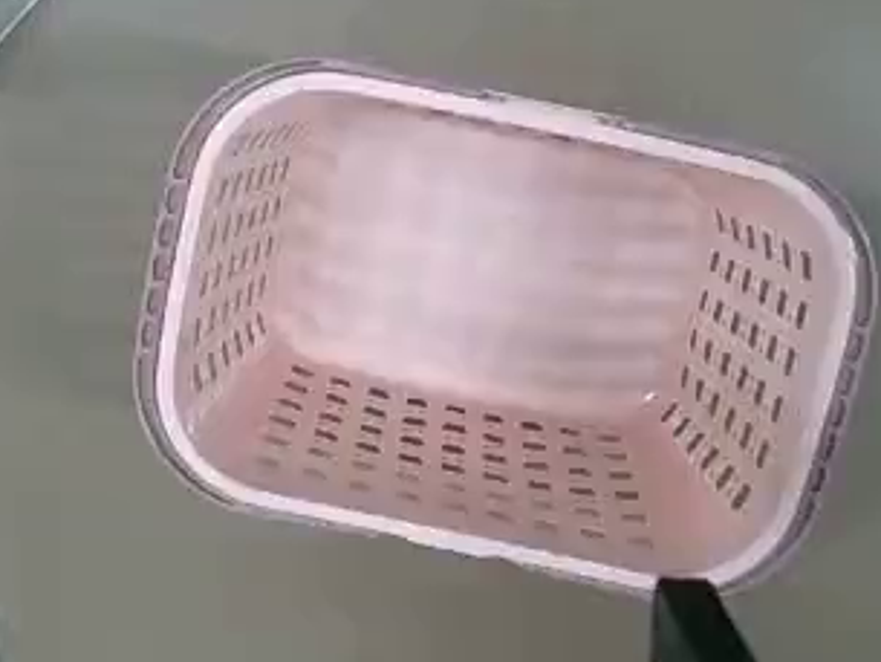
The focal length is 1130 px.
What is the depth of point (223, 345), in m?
0.555
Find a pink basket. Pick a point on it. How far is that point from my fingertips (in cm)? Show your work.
Where the fingertips would meet: pixel (329, 593), depth ≈ 15.6 cm
Pink basket: pixel (504, 328), depth ≈ 64.7 cm
Ahead = object depth − fingertip depth = 64.7 − 15.6 = 49.1 cm
Right of the fingertips ≈ 7.4 cm
Down from the fingertips ≈ 0.6 cm
Distance = √(ahead² + right² + down²) = √(49.1² + 7.4² + 0.6²) = 49.7 cm
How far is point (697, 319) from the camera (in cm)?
61.9
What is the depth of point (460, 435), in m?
0.602
